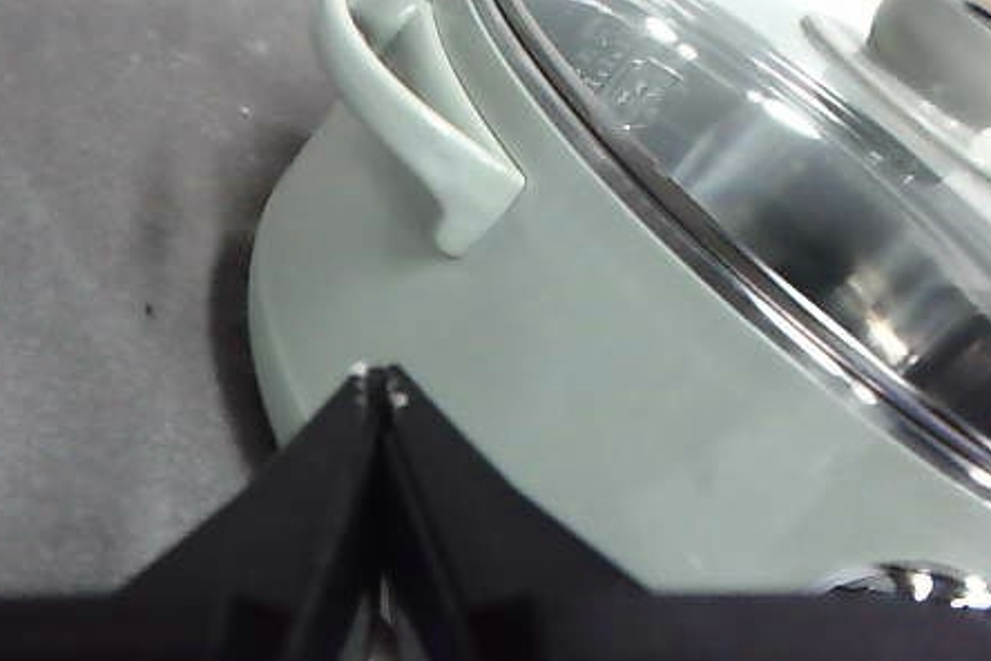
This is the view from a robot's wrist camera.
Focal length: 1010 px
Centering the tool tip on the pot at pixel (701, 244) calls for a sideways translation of 59mm right.
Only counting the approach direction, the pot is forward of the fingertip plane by 57mm.
